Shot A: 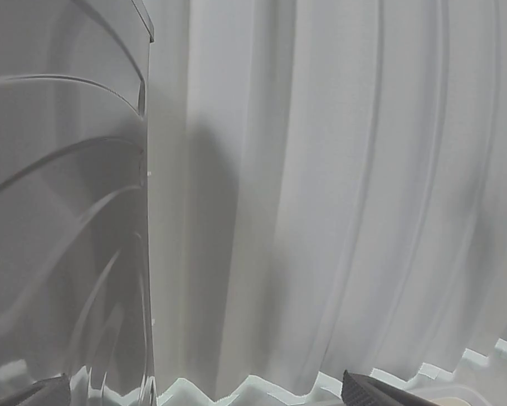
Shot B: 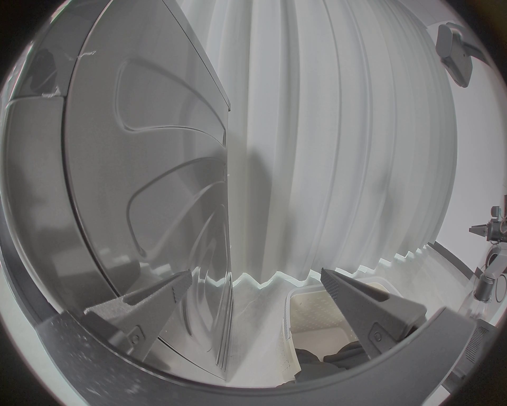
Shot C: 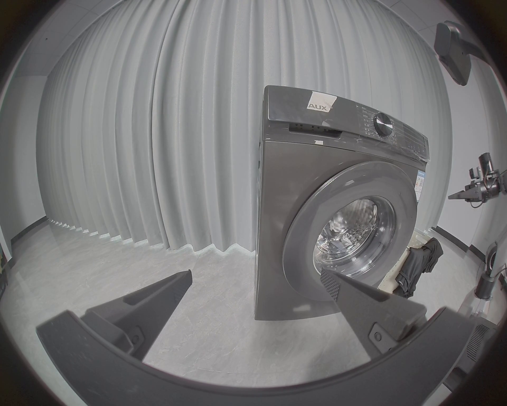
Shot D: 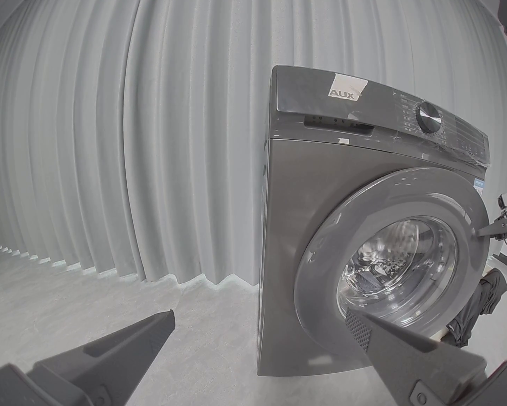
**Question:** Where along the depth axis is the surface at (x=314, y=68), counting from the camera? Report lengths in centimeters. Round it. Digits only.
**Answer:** 73

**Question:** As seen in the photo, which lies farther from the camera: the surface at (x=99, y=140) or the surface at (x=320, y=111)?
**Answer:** surface at (x=99, y=140)

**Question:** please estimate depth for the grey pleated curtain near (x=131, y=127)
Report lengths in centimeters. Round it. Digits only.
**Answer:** 72

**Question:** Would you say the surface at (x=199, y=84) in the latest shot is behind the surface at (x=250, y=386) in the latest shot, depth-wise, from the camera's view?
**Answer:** yes

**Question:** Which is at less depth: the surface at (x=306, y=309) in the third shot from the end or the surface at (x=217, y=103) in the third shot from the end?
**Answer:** surface at (x=217, y=103) in the third shot from the end

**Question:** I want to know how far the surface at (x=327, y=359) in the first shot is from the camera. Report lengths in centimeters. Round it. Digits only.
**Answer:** 78

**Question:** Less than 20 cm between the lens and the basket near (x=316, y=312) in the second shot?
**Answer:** no

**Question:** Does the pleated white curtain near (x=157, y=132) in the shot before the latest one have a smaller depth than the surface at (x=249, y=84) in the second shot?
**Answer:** no

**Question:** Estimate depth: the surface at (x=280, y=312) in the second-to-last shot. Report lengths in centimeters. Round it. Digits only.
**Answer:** 47

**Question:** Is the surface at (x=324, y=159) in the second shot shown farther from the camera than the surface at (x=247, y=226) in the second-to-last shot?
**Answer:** no

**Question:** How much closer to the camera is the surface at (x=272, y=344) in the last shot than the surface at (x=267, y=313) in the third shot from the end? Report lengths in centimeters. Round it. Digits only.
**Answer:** 16

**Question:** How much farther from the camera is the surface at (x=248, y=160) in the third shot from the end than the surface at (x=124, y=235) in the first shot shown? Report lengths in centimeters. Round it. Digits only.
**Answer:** 31

